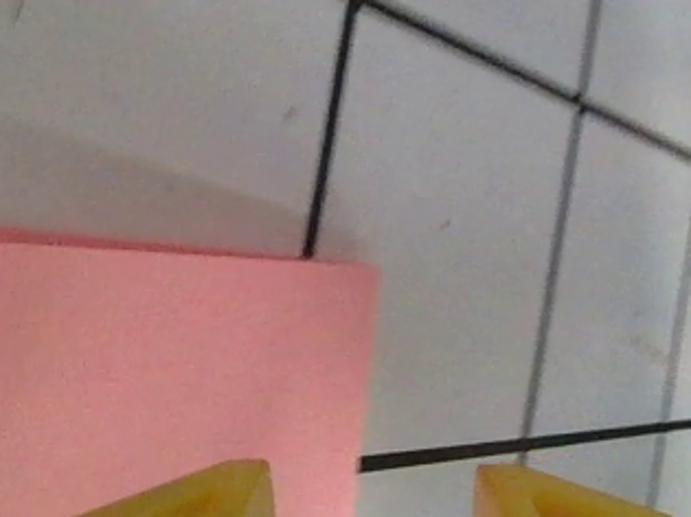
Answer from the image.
Which lies at a shorter distance from the camera: the spot at pixel (536, 73) or the paper at (165, 404)? -> the paper at (165, 404)
Would the spot at pixel (452, 412) be farther from the viewpoint than the spot at pixel (180, 25)? -> yep
Can you see whether the spot at pixel (674, 399) or the spot at pixel (174, 108) is farther from the camera? -> the spot at pixel (674, 399)
How far is the spot at pixel (176, 255) from me, looking through this camera? (in inches) -> approx. 5.6 inches
